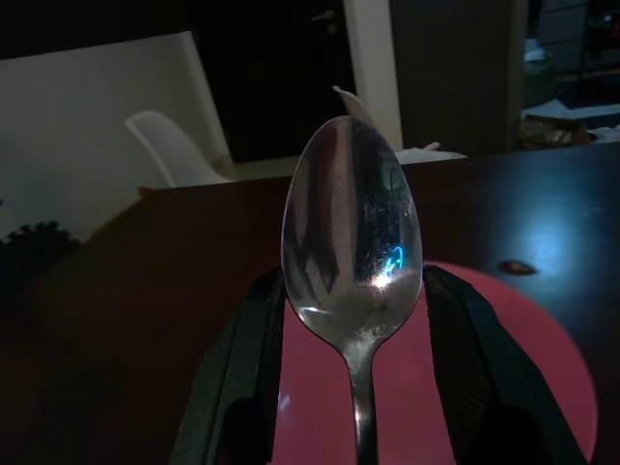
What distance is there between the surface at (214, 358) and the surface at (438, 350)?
0.054 meters
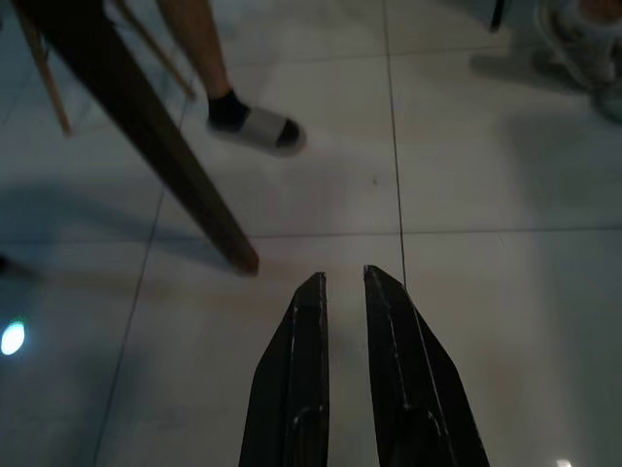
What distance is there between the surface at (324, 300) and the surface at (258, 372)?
0.024 meters
